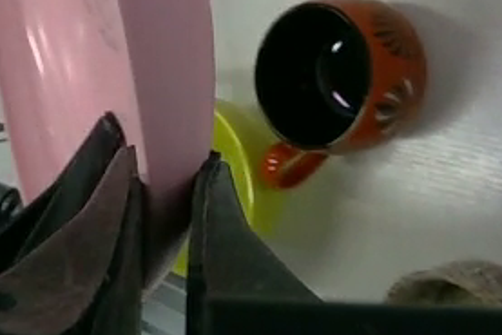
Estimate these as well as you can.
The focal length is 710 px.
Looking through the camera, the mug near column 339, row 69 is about three hundred eighty-five millimetres away.
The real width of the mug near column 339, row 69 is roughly eighty-six millimetres.
